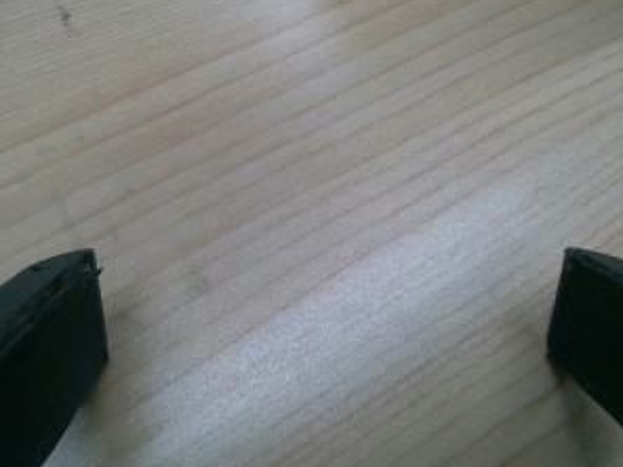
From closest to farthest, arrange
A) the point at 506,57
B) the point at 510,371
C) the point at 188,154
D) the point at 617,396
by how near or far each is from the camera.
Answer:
the point at 617,396 → the point at 510,371 → the point at 188,154 → the point at 506,57

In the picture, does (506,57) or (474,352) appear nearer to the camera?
(474,352)

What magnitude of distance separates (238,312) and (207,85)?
6.8cm

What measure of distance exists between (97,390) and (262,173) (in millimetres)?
62

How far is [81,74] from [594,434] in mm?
153

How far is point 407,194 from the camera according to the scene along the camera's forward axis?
0.115 meters

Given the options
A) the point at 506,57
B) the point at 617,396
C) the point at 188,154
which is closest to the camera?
the point at 617,396

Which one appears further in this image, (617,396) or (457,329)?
(457,329)

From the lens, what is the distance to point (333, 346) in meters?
0.097

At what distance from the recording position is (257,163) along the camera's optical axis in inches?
4.61

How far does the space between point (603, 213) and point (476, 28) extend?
0.068 metres

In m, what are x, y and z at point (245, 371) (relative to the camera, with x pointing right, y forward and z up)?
(-0.014, 0.093, -0.028)

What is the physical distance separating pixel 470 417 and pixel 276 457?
0.127 ft

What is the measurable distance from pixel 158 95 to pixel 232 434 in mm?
91

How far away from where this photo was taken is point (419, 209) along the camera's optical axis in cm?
11.3

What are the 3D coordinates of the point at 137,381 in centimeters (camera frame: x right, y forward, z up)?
(-3.6, 9.1, -3.1)

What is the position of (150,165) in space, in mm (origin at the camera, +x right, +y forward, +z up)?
(-41, 115, 18)

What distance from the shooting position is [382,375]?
0.094 meters

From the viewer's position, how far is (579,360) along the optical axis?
83 mm

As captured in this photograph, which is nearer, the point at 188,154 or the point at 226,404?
the point at 226,404

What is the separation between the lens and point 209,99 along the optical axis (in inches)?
4.95

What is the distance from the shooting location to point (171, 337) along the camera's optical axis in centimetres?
9.5

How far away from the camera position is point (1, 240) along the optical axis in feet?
0.339
